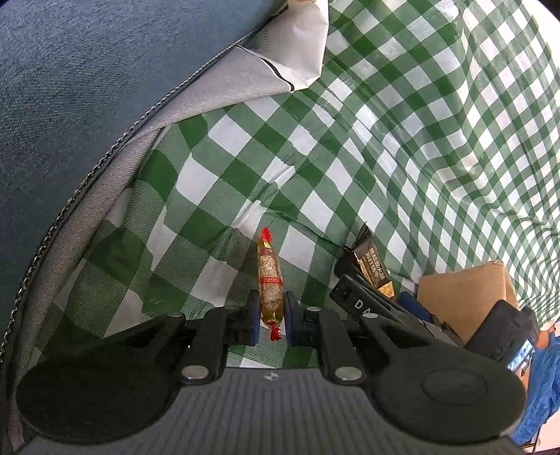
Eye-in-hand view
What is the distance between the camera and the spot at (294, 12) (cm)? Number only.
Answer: 19.1
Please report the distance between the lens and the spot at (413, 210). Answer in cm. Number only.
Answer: 36.7
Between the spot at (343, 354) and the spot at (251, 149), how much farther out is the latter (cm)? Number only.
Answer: 15.9
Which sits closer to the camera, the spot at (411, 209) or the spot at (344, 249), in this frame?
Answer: spot at (344, 249)
